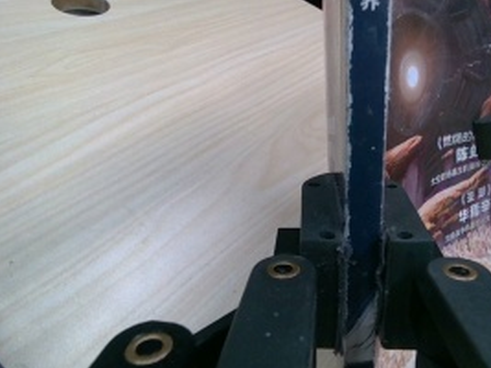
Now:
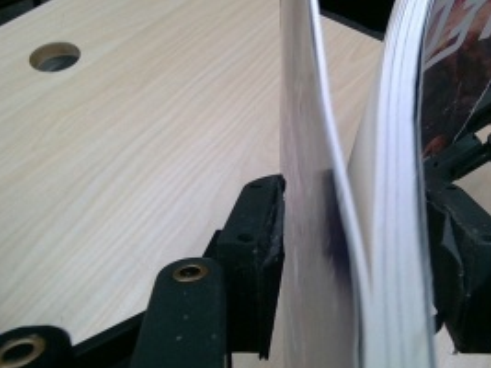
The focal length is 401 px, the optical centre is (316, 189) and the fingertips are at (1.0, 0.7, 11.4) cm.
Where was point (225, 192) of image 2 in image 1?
[250, 164]
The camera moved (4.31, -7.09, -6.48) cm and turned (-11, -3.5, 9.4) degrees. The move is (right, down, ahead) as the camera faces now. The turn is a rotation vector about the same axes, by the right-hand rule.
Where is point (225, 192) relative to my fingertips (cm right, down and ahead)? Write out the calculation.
Same point in image 1: (250, 164)
Lens distortion: small
Without the rotation = (250, 164) rotated by (11, 3.5, -9.4) degrees = (264, 95)
Shift in y = 95 - 192 = -97 px
Pixels from centre = 95 - 189 = -94 px
Depth = (focal length · move down - pixels from centre · move ahead) / shift = (401 · (-7.09) - (-94) · (-6.48)) / (-97) = (-2843.09 - 609.12) / (-97) = -3452.21 / (-97) = 35.6 cm
Right of the camera = (x - centre x) · depth / focal length = (225 - 316) · 35.6 / 401 = -8.1 cm
Down from the camera = (y - centre y) · depth / focal length = (192 - 189) · 35.6 / 401 = 0.3 cm
Offset = (right, down, depth) - fingertips = (-8.1, 0.3, 35.6) - (1.0, 0.7, 11.4) = (-9.1, -0.4, 24.2) cm
Between the fingers? no
